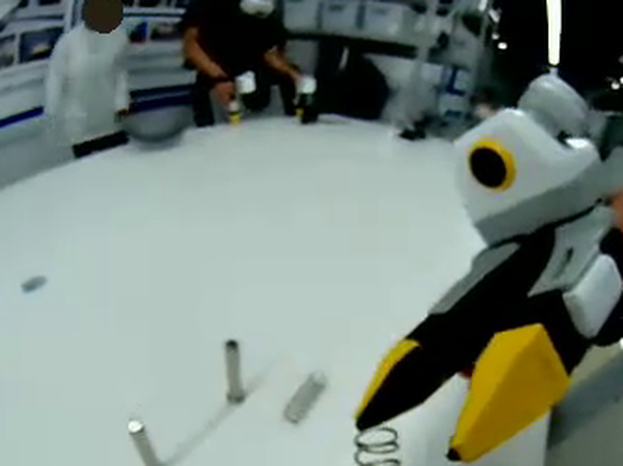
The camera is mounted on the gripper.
farther target (the spot at pixel (456,60), the pins located at (144,450)): The spot at pixel (456,60)
nearer item, the spot at pixel (295,416) vs the spot at pixel (306,97): The spot at pixel (295,416)
depth at the spot at pixel (450,435): 270 millimetres
the spot at pixel (411,28) distance from lens: 2330 millimetres
further back: the spot at pixel (461,172) or the spot at pixel (53,358): The spot at pixel (53,358)
